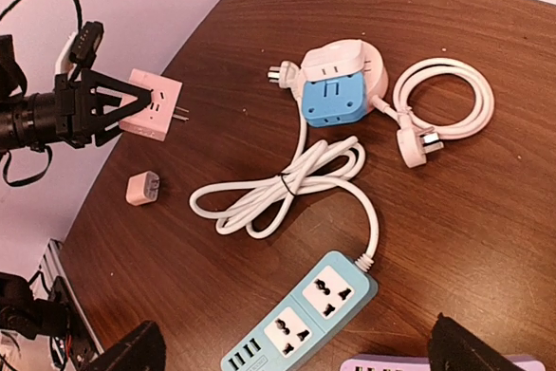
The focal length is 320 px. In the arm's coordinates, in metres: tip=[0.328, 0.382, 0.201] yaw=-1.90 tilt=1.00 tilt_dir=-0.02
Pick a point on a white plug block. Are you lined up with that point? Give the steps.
White plug block: pixel (151, 121)
Where the gripper would land if lowered straight down: (393, 333)
Error right in the image: about -0.193 m
Error up in the image: about 0.203 m
Image right, in the arm's axes = (cos(yaw), sin(yaw)) = (cos(-1.90), sin(-1.90)) = (-0.323, -0.946)
Image up, in the arm's axes = (-sin(yaw), cos(yaw)) = (0.946, -0.323)
Move = error right * image right + error up * image up = -0.193 * (-0.323, -0.946) + 0.203 * (0.946, -0.323) = (0.254, 0.117) m
Goal = tip + move = (0.328, 0.382) + (0.254, 0.117) = (0.582, 0.499) m
Length of the move = sqrt(0.254^2 + 0.117^2) = 0.280 m
Lined up (within 0.02 m)? 0.280 >= 0.02, so no
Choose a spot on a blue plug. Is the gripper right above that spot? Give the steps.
Blue plug: pixel (335, 102)
Where the gripper would land if lowered straight down: (393, 333)
Error right in the image: about -0.018 m
Error up in the image: about 0.210 m
Image right, in the arm's axes = (cos(yaw), sin(yaw)) = (cos(-1.90), sin(-1.90)) = (-0.323, -0.946)
Image up, in the arm's axes = (-sin(yaw), cos(yaw)) = (0.946, -0.323)
Move = error right * image right + error up * image up = -0.018 * (-0.323, -0.946) + 0.210 * (0.946, -0.323) = (0.204, -0.051) m
Goal = tip + move = (0.328, 0.382) + (0.204, -0.051) = (0.532, 0.331) m
Length of the move = sqrt(0.204^2 + (-0.051)^2) = 0.210 m
Lined up (within 0.02 m)? 0.210 >= 0.02, so no
